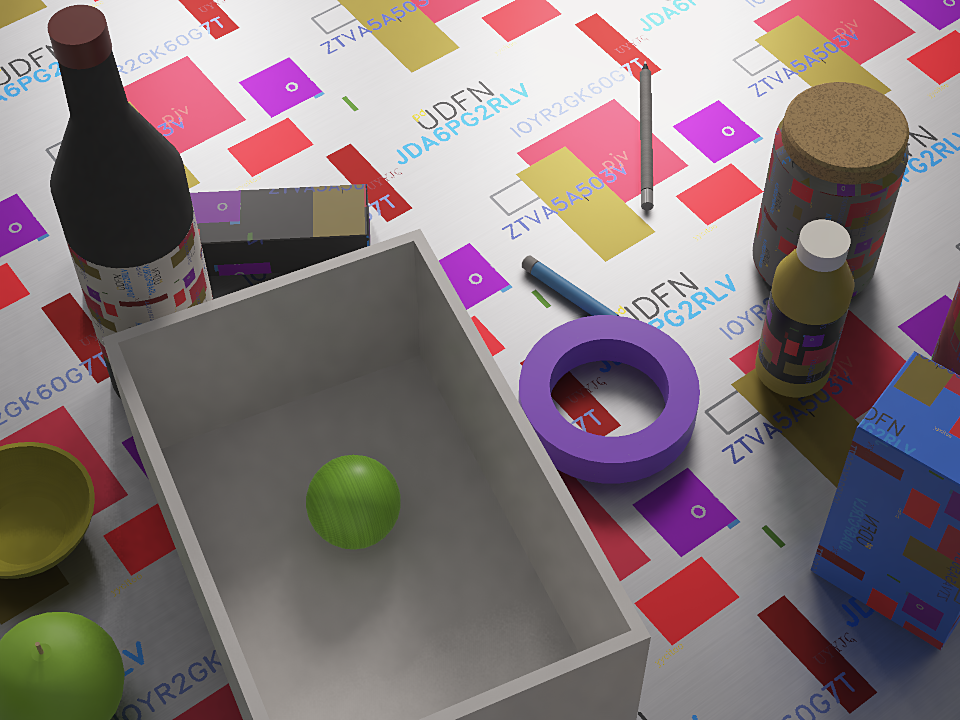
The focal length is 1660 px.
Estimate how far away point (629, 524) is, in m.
1.02
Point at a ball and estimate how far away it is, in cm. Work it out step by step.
Pixel: (353, 502)
Edge pixels: (306, 502), (400, 502)
Size in pixels = 400 − 306 = 94 px
Actual size ≈ 5.5 cm
Distance from the camera = focal length × actual size ÷ size in pixels = 1660 × 5.5 ÷ 94 = 97.1 cm
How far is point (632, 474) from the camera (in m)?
1.03
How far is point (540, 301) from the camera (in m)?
1.12
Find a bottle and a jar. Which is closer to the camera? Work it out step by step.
Bottle: pixel (120, 191), depth ≈ 91.0 cm
Jar: pixel (833, 174), depth ≈ 101.8 cm
Compare the depths: 91.0 < 101.8
Closer to the camera: bottle
